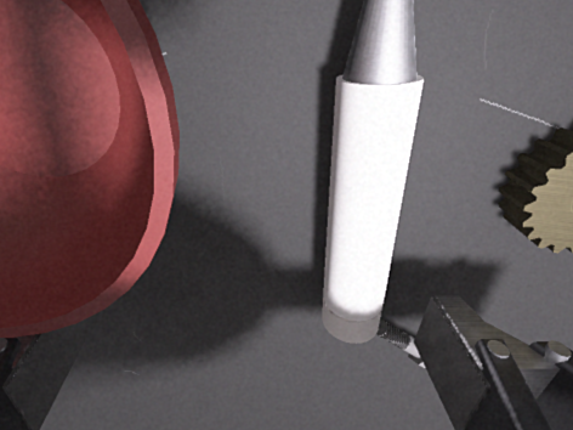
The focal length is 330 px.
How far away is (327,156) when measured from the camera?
0.303ft

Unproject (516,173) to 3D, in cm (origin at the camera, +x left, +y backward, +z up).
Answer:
(-6.3, -9.7, 1.2)

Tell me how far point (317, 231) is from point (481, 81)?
58mm

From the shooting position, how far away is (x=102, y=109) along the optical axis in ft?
0.252

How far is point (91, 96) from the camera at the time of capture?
2.95 inches

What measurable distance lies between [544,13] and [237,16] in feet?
0.230

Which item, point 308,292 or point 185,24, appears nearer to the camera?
point 185,24

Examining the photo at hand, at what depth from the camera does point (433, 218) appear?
0.348ft

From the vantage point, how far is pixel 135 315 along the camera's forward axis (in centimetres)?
12.0

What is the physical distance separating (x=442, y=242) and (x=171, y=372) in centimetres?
11.8

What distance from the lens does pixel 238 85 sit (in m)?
0.080

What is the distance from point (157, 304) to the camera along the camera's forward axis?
118mm

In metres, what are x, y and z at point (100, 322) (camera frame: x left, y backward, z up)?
(0.071, -0.121, -0.041)

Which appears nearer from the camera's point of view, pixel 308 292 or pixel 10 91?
pixel 10 91

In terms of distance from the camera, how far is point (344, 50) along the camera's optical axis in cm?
7.8

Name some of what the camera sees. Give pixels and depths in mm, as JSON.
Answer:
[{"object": "bolt", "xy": [400, 340], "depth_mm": 125}, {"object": "bowl", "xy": [10, 122], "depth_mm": 76}, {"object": "gear", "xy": [567, 174], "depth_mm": 88}, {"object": "marker", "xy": [372, 141], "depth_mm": 72}]

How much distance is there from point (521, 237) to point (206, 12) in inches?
4.49
